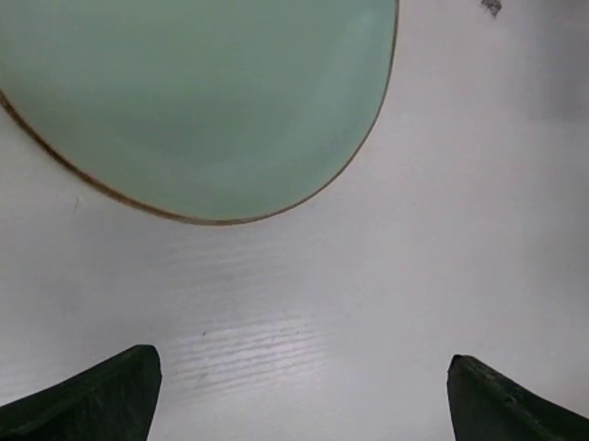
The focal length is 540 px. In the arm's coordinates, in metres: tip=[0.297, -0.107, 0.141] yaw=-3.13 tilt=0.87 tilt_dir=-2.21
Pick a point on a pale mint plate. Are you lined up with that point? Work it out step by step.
Pale mint plate: at (208, 94)
Where the gripper would land, going straight down: (149, 285)
Error right in the picture ≈ 0.030 m
Error up in the picture ≈ 0.087 m
Picture right, in the arm's axes = (cos(yaw), sin(yaw)) = (cos(-3.13), sin(-3.13)) = (-1.000, -0.012)
Picture up, in the arm's axes = (-sin(yaw), cos(yaw)) = (0.012, -1.000)
Move = error right × picture right + error up × picture up = 0.030 × (-1.000, -0.012) + 0.087 × (0.012, -1.000) = (-0.029, -0.087) m
New position = tip + move = (0.297, -0.107) + (-0.029, -0.087) = (0.268, -0.194) m
Length of the move = √((-0.029)² + (-0.087)²) = 0.092 m
Lined up (within 0.02 m)? 0.092 ≥ 0.02, so no
